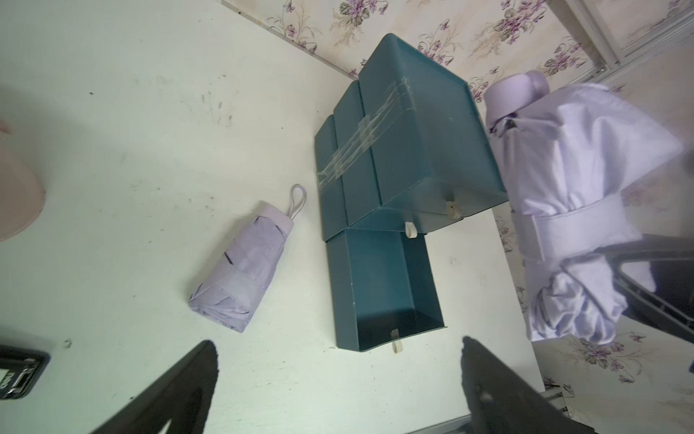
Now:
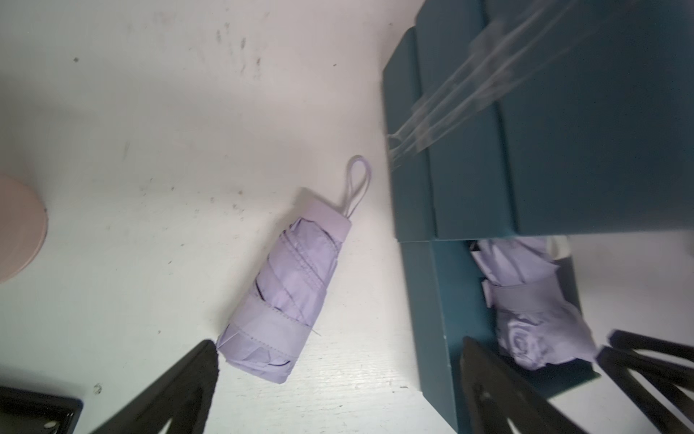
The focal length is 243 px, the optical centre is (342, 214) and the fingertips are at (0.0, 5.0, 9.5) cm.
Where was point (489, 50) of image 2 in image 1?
[365, 126]
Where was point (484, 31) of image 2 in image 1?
[363, 118]
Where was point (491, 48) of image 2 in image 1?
[366, 125]
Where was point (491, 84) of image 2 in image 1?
[367, 140]
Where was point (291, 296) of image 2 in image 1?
[252, 263]
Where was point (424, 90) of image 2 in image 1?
[338, 145]
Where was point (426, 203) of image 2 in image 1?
[342, 207]
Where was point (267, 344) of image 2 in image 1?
[233, 295]
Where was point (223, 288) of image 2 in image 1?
[192, 264]
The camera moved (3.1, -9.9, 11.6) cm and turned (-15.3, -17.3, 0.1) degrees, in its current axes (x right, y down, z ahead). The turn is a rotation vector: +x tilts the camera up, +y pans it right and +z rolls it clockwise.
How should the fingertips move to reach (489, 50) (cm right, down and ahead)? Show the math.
In image 1: (365, 126)
Lens distortion: small
With the camera's turn undone = (365, 126) rotated by (15.3, 17.3, -0.1) degrees = (454, 29)
Parallax in x = 454 − 489 = -35 px
Pixels from centre = 454 − 342 = 112 px
Depth = (focal length × move right − pixels from centre × move ahead) ÷ parallax = (243 × 3.1 − 112 × 11.6) ÷ (-35) = (753.3 − 1299.2) ÷ (-35) = -545.9 ÷ (-35) = 15.6 cm
Right of the camera ≈ 9.4 cm
Down from the camera ≈ -9.8 cm
From the fingertips = (right, down, depth) − fingertips = (9.4, -9.8, 15.6) − (0.0, 5.0, 9.5) = (9.4, -14.8, 6.1) cm
Would closing now pinch that exact spot? no
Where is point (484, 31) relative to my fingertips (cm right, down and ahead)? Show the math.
In image 1: (363, 118)
Lens distortion: small
With the camera's turn undone = (363, 118) rotated by (15.3, 17.3, -0.1) degrees = (452, 18)
Parallax in x = 452 − 484 = -32 px
Pixels from centre = 452 − 342 = 110 px
Depth = (focal length × move right − pixels from centre × move ahead) ÷ parallax = (243 × 3.1 − 110 × 11.6) ÷ (-32) = (753.3 − 1276) ÷ (-32) = -522.7 ÷ (-32) = 16.3 cm
Right of the camera ≈ 9.5 cm
Down from the camera ≈ -11.6 cm
From the fingertips = (right, down, depth) − fingertips = (9.5, -11.6, 16.3) − (0.0, 5.0, 9.5) = (9.5, -16.6, 6.8) cm
Would closing now pinch that exact spot? no
